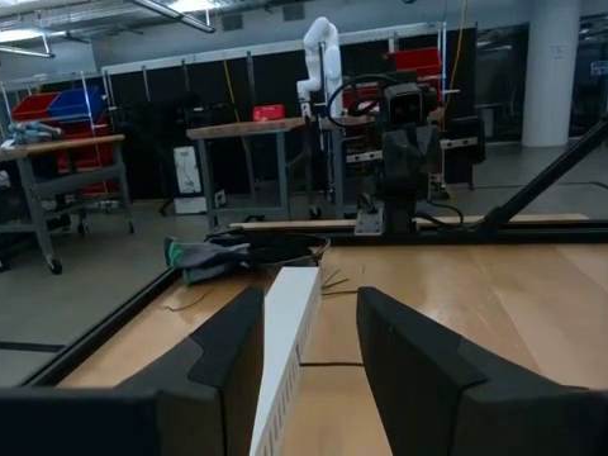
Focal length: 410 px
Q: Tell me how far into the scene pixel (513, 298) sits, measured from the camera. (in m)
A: 0.51
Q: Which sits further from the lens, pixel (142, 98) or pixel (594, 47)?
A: pixel (594, 47)
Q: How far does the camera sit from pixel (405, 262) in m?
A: 0.64
